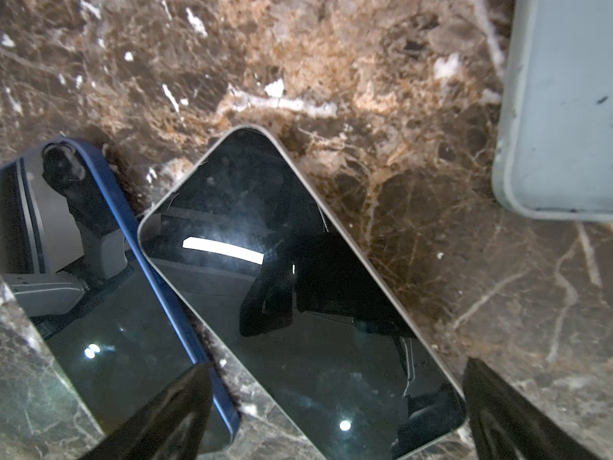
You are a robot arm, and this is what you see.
### In this picture, the phone at 244,240 is left of the gripper or right?
left

### up or down, end-effector frame, gripper line to the phone at 244,240, how far
Measure in centimetres. No need to be exact.
up by 4

### Forward gap along the gripper's axis between gripper tips and the phone at 244,240? Measure in centimetres. No need to be exact. Digits only.
3

